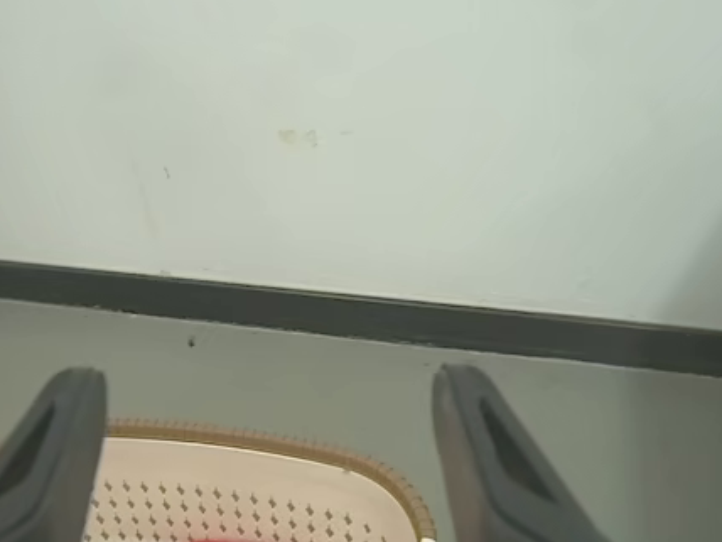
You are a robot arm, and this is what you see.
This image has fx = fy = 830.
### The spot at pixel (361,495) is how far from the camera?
475 mm

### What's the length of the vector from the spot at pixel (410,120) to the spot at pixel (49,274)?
418 mm

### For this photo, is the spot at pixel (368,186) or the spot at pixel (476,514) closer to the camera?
the spot at pixel (476,514)

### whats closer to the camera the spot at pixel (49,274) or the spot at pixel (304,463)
the spot at pixel (304,463)

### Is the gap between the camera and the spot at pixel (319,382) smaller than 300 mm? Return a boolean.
false

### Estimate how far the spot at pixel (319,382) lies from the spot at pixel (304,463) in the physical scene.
255 mm

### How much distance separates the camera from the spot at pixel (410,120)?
653 mm

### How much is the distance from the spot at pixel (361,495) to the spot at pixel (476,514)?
399 mm

